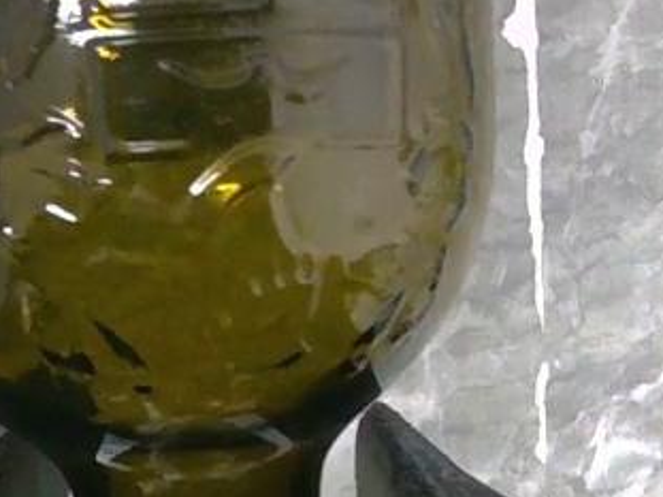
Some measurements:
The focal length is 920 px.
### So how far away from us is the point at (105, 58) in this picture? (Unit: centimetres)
8.1 centimetres from the camera.

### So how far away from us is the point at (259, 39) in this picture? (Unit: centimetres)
8.4 centimetres from the camera.

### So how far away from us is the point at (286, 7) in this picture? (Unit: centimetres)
8.4 centimetres from the camera.

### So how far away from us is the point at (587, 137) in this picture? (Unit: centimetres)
28.1 centimetres from the camera.

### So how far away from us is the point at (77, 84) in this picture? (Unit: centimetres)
8.1 centimetres from the camera.

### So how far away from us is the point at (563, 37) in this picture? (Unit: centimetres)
27.8 centimetres from the camera.

